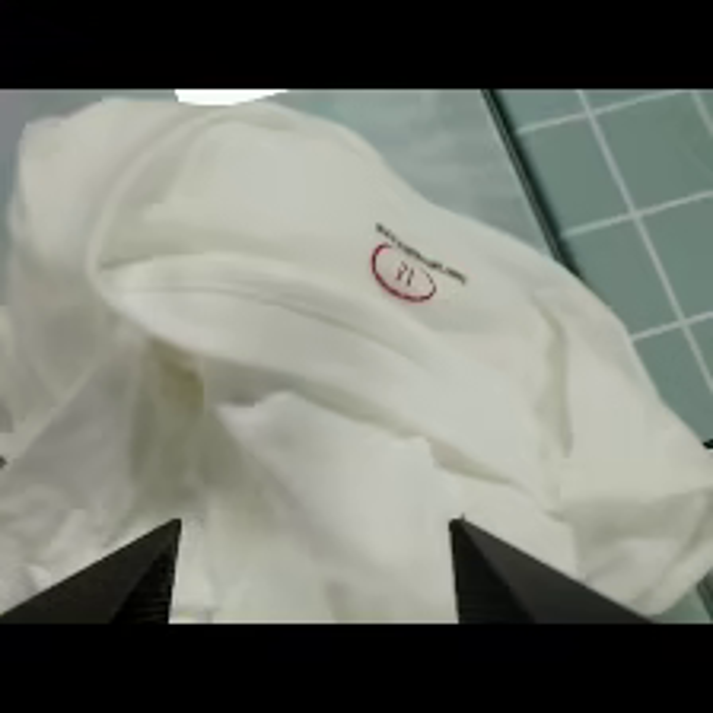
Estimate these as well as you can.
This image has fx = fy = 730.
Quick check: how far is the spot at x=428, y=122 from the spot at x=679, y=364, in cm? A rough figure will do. The real-world distance between the spot at x=428, y=122 and the spot at x=679, y=364 is approximately 15cm.
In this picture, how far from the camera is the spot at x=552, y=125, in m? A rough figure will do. Relative to the camera, the spot at x=552, y=125 sits at a depth of 0.31m.
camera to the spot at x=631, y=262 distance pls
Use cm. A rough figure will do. The distance from the camera to the spot at x=631, y=262 is 30cm.
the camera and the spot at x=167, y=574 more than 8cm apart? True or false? true
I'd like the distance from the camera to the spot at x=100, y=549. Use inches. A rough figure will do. The estimated depth of the spot at x=100, y=549 from the camera is 10in.
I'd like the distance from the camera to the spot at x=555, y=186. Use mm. The spot at x=555, y=186 sits 310mm from the camera.
